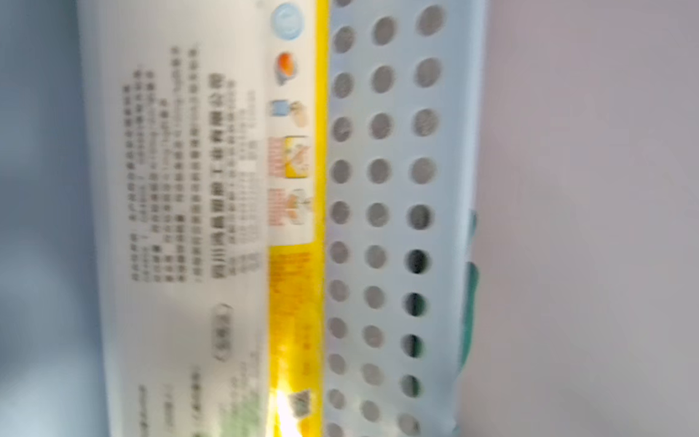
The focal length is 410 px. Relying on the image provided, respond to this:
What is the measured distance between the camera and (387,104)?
154 mm

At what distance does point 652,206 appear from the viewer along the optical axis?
0.475 m

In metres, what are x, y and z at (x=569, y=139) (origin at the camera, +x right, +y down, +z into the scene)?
(0.216, -0.072, 0.494)

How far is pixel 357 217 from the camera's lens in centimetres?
16.2

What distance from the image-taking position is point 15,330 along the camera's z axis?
92mm

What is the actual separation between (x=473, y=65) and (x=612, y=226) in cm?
41.0

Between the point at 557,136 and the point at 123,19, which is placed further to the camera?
the point at 557,136

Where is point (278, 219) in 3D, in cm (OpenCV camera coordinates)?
(-2.4, 0.1, 13.4)

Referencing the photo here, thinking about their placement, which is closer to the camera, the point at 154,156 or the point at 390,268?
the point at 154,156

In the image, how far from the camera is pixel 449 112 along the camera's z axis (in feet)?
0.482

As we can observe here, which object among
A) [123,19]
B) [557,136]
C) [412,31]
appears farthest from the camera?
[557,136]

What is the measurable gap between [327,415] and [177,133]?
134 millimetres

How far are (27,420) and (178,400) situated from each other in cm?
4.8

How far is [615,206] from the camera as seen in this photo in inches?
19.11

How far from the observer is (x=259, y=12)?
0.104 metres

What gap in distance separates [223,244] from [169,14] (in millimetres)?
48

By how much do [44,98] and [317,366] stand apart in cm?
12.0

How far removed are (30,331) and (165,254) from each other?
4.9cm

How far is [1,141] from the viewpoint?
0.088 metres

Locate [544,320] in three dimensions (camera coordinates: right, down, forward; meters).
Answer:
(0.211, 0.111, 0.518)

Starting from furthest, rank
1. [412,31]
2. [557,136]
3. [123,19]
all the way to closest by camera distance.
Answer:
[557,136] > [412,31] > [123,19]

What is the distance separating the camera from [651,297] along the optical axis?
0.481m

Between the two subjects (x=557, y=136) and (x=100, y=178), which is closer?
(x=100, y=178)
